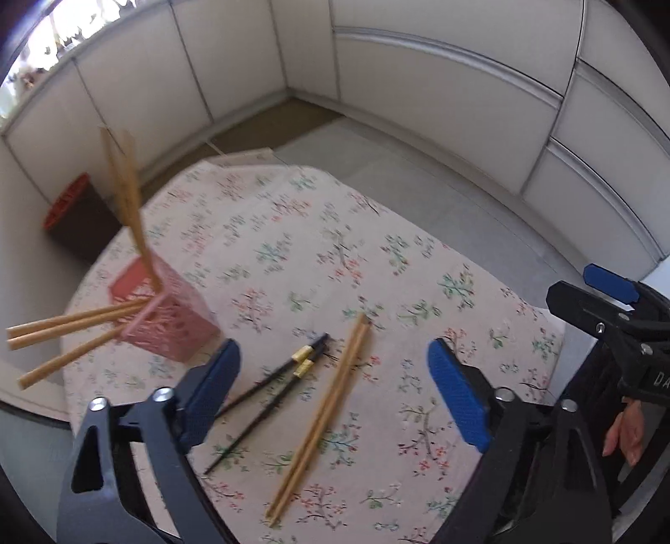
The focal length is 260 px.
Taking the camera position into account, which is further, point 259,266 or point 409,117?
point 409,117

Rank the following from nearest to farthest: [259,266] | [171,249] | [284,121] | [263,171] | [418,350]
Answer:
[418,350], [259,266], [171,249], [263,171], [284,121]

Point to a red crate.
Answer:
(67, 205)

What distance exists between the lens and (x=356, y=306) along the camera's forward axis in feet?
0.869

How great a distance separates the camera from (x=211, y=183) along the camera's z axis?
37.8 cm

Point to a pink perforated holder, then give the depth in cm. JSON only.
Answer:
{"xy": [168, 322], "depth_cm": 19.7}

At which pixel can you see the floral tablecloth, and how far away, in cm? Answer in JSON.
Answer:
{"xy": [398, 318], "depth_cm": 25.4}

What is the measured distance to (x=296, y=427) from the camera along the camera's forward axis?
0.209m

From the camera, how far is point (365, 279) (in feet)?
0.915

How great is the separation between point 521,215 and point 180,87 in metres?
1.292

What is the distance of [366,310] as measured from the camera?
0.858ft

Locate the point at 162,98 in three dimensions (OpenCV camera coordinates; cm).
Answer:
(-67.4, -68.4, 65.9)

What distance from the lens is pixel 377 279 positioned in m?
0.278

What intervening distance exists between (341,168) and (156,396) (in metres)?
0.798

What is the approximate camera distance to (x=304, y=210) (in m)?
0.336

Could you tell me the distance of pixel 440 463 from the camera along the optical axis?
0.584ft

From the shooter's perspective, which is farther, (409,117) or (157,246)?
(409,117)

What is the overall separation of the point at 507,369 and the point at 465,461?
0.104m

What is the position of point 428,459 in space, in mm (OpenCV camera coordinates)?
(86, 172, 182)

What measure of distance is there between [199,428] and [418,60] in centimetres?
80.1
